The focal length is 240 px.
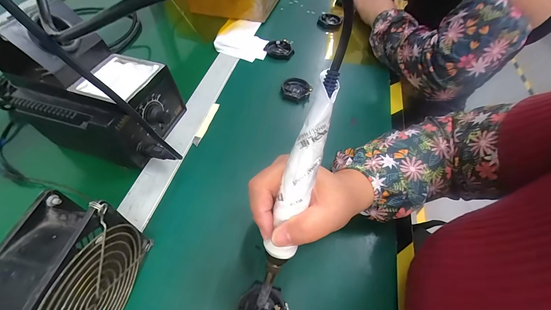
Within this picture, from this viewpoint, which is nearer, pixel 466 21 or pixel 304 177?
pixel 304 177

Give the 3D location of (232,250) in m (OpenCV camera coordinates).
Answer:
(-0.051, 0.112, 0.287)

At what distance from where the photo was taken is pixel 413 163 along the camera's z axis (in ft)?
0.869

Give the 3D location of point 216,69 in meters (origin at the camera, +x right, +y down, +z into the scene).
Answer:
(-0.112, -0.160, 0.455)

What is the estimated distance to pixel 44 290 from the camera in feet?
0.448

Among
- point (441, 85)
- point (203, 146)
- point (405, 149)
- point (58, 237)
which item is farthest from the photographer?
point (441, 85)

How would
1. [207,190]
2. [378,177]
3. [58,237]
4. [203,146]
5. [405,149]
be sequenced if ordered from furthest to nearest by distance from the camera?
[203,146] → [207,190] → [405,149] → [378,177] → [58,237]

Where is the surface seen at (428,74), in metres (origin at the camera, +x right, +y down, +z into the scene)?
(0.251, -0.133, 0.399)

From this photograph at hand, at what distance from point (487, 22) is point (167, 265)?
1.713 feet

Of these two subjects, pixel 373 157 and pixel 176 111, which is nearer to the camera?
pixel 373 157

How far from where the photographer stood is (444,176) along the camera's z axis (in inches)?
10.71

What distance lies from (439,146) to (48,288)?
356 mm

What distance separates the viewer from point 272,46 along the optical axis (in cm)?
49.3

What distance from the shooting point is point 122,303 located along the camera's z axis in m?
0.223

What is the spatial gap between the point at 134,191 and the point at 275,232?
0.213 m

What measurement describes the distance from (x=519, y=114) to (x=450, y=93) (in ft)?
0.673

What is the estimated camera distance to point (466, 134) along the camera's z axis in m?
0.264

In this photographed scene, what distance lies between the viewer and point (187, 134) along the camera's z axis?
1.152 ft

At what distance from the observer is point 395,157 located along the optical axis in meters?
0.267

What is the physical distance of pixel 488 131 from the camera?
24.3cm

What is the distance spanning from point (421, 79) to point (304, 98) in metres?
0.206

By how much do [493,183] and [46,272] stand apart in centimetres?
36.7

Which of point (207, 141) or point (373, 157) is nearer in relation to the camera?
point (373, 157)
